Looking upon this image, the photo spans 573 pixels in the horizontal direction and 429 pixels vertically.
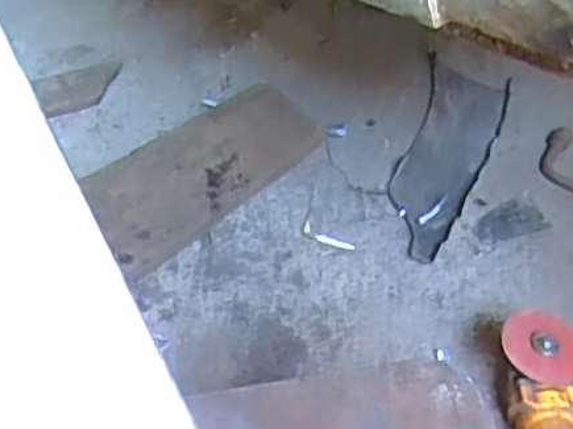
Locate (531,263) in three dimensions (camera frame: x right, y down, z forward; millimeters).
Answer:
(330, 66, 1018)

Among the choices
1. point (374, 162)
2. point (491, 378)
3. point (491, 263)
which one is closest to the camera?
point (491, 378)

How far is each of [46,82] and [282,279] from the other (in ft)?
1.647

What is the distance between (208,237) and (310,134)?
0.728 ft

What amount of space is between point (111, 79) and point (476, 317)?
0.668 m

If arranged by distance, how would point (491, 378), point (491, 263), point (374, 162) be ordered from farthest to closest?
point (374, 162)
point (491, 263)
point (491, 378)

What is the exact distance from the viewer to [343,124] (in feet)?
3.693

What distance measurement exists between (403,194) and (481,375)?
0.946ft

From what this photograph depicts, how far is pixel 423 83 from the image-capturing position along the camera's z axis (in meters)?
1.253

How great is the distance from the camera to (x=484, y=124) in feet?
3.893

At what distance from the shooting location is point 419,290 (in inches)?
38.12

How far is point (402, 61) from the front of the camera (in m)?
1.298

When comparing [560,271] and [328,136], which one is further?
[328,136]

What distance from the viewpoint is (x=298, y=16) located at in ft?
4.470

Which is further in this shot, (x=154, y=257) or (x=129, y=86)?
(x=129, y=86)

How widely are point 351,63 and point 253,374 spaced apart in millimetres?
623

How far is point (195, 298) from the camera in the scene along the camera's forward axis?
0.927 meters

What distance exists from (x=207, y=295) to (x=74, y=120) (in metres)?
0.378

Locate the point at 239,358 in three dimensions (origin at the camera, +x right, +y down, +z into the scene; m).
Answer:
(-0.056, 0.169, 0.881)

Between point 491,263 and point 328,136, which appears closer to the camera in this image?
point 491,263

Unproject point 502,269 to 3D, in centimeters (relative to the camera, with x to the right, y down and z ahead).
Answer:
(28.7, 7.3, 100.3)

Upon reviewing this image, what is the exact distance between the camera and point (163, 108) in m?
1.159

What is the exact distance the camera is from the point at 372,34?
1349 mm
